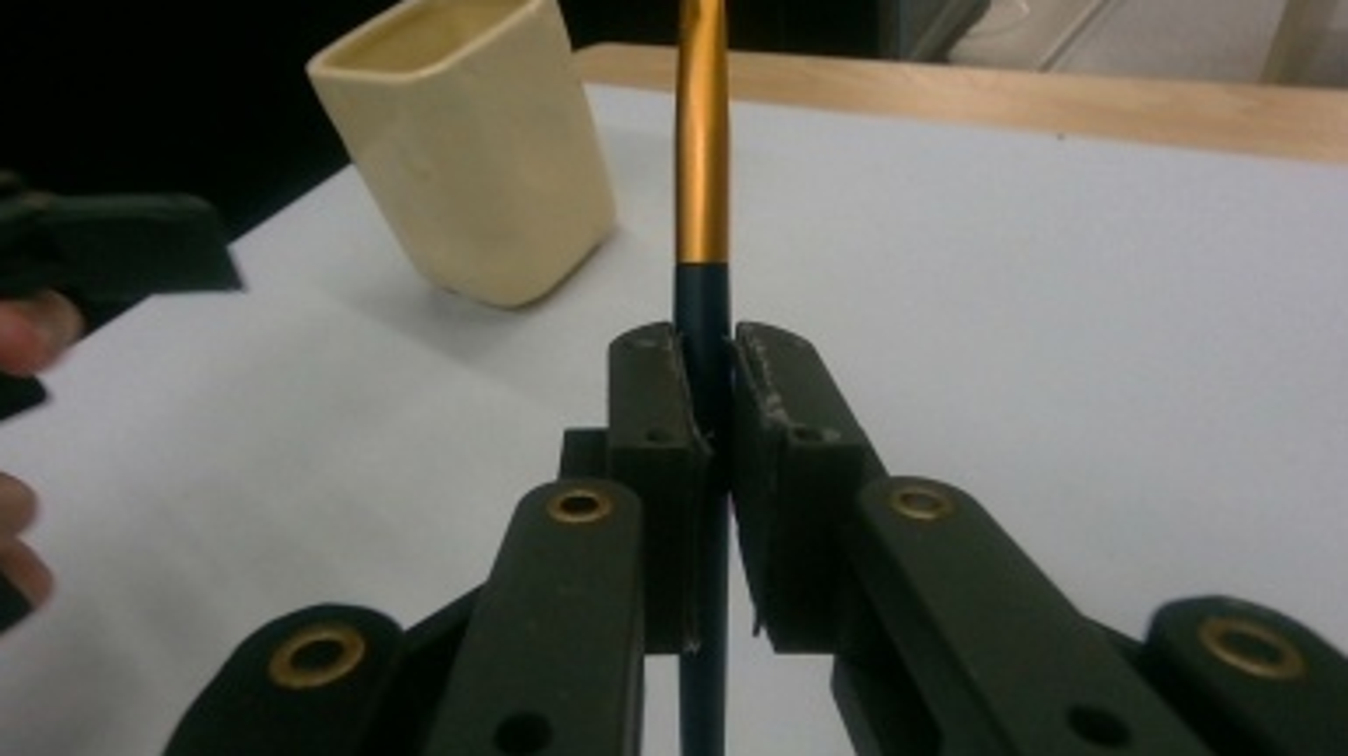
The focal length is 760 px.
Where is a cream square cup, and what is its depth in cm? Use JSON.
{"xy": [446, 89], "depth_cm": 26.7}
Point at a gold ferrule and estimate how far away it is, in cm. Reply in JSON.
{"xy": [705, 36], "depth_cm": 9.3}
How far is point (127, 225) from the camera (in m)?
0.18
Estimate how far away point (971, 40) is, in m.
1.97
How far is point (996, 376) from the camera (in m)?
0.26
